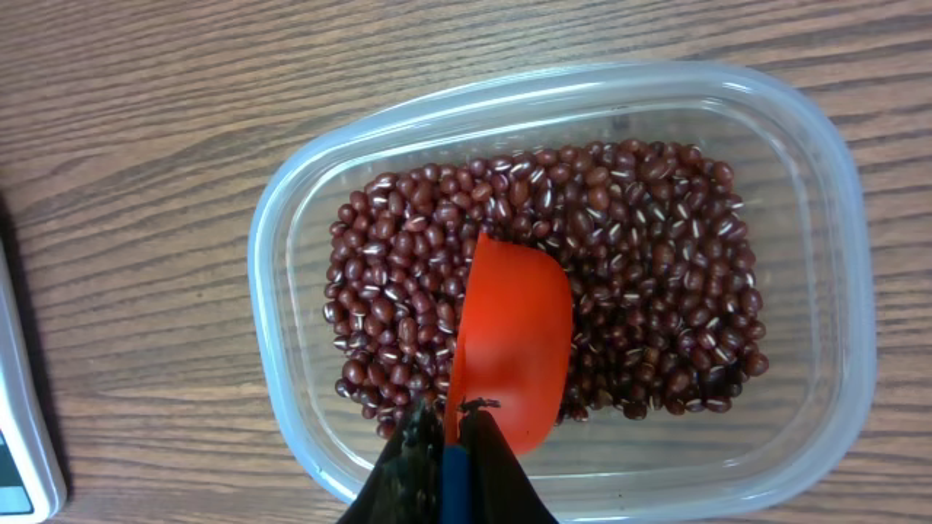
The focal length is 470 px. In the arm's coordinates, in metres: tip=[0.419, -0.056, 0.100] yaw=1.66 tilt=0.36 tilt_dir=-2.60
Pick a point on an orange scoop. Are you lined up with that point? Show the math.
Orange scoop: at (516, 325)
Spot straight below the gripper: (473, 400)
Error right in the picture ~ 0.009 m
Error up in the picture ~ 0.016 m
Picture right, in the arm's axes = (cos(yaw), sin(yaw)) = (cos(1.66), sin(1.66)) = (-0.089, 0.996)
Picture up, in the arm's axes = (-sin(yaw), cos(yaw)) = (-0.996, -0.089)
Move = error right * picture right + error up * picture up = 0.009 * (-0.089, 0.996) + 0.016 * (-0.996, -0.089) = (-0.017, 0.008) m
Goal = tip + move = (0.419, -0.056) + (-0.017, 0.008) = (0.402, -0.048) m
Distance to move = sqrt((-0.017)**2 + 0.008**2) = 0.019 m
Lined up (within 0.02 m)? 0.019 < 0.02, so yes
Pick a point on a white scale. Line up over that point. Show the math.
White scale: at (31, 473)
Spot straight below the gripper: (473, 400)
Error right in the picture ~ -0.233 m
Error up in the picture ~ -0.088 m
Picture right, in the arm's axes = (cos(yaw), sin(yaw)) = (cos(1.66), sin(1.66)) = (-0.089, 0.996)
Picture up, in the arm's axes = (-sin(yaw), cos(yaw)) = (-0.996, -0.089)
Move = error right * picture right + error up * picture up = -0.233 * (-0.089, 0.996) + (-0.088) * (-0.996, -0.089) = (0.108, -0.224) m
Goal = tip + move = (0.419, -0.056) + (0.108, -0.224) = (0.527, -0.280) m
Distance to move = sqrt(0.108**2 + (-0.224)**2) = 0.249 m
Lined up to begin with (within 0.02 m)? 0.249 >= 0.02, so no
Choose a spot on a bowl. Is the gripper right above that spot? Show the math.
Bowl: at (772, 459)
Spot straight below the gripper: (473, 400)
Error right in the picture ~ 0.075 m
Error up in the picture ~ -0.019 m
Picture right, in the arm's axes = (cos(yaw), sin(yaw)) = (cos(1.66), sin(1.66)) = (-0.089, 0.996)
Picture up, in the arm's axes = (-sin(yaw), cos(yaw)) = (-0.996, -0.089)
Move = error right * picture right + error up * picture up = 0.075 * (-0.089, 0.996) + (-0.019) * (-0.996, -0.089) = (0.012, 0.076) m
Goal = tip + move = (0.419, -0.056) + (0.012, 0.076) = (0.431, 0.020) m
Distance to move = sqrt(0.012**2 + 0.076**2) = 0.077 m
Lined up (within 0.02 m)? 0.077 >= 0.02, so no
